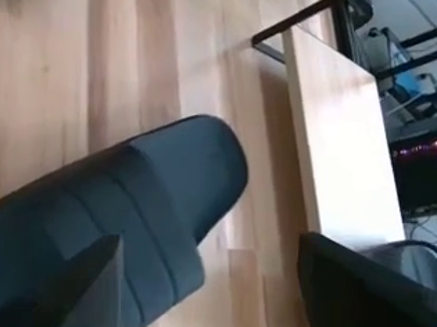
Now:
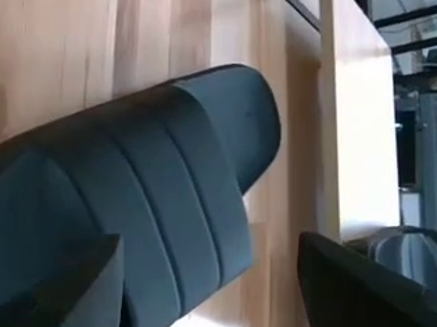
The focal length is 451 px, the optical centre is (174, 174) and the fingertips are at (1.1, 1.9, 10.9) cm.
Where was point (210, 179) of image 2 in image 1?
[157, 217]
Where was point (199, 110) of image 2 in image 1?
[144, 162]
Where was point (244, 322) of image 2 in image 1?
out of view
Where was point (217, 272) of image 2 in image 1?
[171, 292]
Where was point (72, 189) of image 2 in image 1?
[44, 231]
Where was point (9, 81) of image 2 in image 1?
out of view
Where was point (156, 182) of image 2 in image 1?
[109, 222]
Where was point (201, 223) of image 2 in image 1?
[153, 254]
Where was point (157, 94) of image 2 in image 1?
[111, 151]
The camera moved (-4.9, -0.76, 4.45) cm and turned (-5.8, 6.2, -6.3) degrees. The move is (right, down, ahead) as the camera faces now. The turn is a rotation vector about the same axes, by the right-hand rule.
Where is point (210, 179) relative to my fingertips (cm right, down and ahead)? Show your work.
In image 1: (157, 217)
Lens distortion: small
With the camera's turn undone = (157, 217) rotated by (5.8, -6.2, 6.3) degrees = (106, 167)
Parallax in x = 106 − 210 = -104 px
Pixels from centre = 106 − 174 = -68 px
Depth = (focal length × move right − pixels from centre × move ahead) / parallax = (451 × (-4.9) − (-68) × 4.45) / (-104) = (-2209.9 − (-302.6)) / (-104) = -1907.3 / (-104) = 18.3 cm
Right of the camera = (x − centre x) × depth / focal length = (210 − 174) × 18.3 / 451 = 1.5 cm
Down from the camera = (y − centre y) × depth / focal length = (179 − 174) × 18.3 / 451 = 0.2 cm
Offset = (right, down, depth) − fingertips = (1.5, 0.2, 18.3) − (1.1, 1.9, 10.9) = (0.4, -1.7, 7.4) cm
Between the fingers? no
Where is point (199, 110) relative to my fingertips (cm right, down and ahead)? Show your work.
In image 1: (144, 162)
Lens distortion: small
With the camera's turn undone = (144, 162) rotated by (5.8, -6.2, 6.3) degrees = (98, 110)
Parallax in x = 98 − 199 = -101 px
Pixels from centre = 98 − 174 = -76 px
Depth = (focal length × move right − pixels from centre × move ahead) / parallax = (451 × (-4.9) − (-76) × 4.45) / (-101) = (-2209.9 − (-338.2)) / (-101) = -1871.7 / (-101) = 18.5 cm
Right of the camera = (x − centre x) × depth / focal length = (199 − 174) × 18.5 / 451 = 1.0 cm
Down from the camera = (y − centre y) × depth / focal length = (110 − 174) × 18.5 / 451 = -2.6 cm
Offset = (right, down, depth) − fingertips = (1.0, -2.6, 18.5) − (1.1, 1.9, 10.9) = (-0.1, -4.5, 7.6) cm
Between the fingers? no
